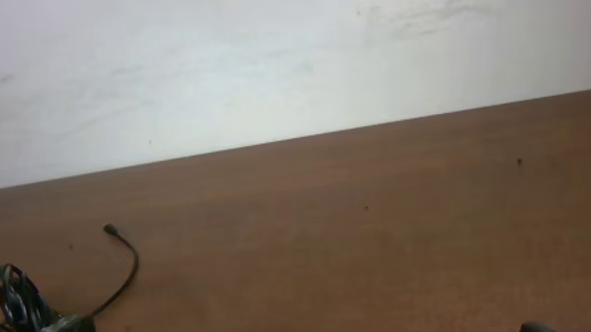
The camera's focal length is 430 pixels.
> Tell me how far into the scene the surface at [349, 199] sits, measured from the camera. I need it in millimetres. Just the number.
462
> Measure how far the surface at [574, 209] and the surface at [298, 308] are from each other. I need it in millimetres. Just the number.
253
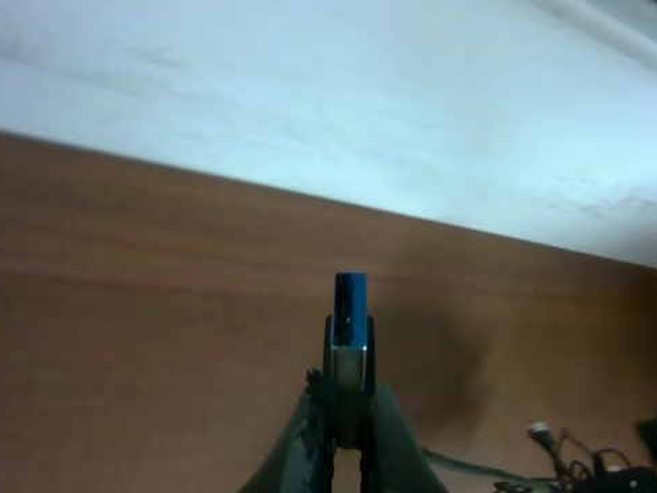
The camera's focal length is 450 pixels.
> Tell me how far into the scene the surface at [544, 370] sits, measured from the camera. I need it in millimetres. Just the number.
714
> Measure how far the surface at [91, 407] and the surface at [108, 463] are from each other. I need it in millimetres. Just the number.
55
